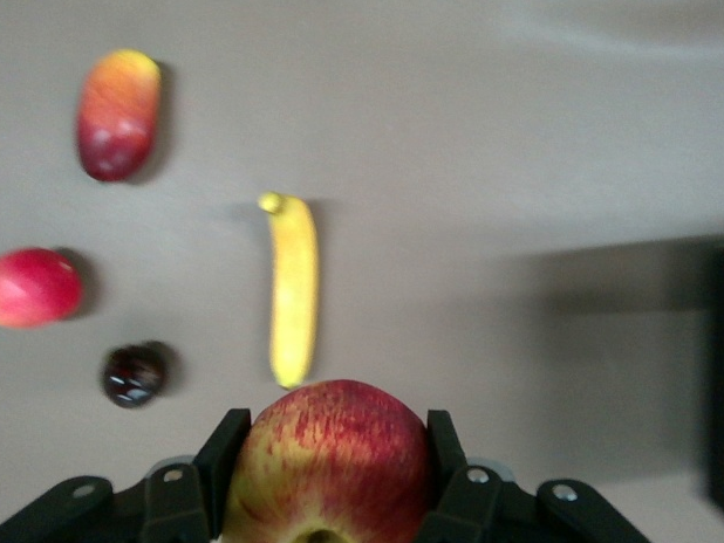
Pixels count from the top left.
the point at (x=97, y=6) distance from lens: 44 cm
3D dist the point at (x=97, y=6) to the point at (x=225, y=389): 40 cm
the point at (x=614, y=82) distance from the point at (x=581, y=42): 5 cm
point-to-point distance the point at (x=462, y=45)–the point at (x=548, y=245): 22 cm
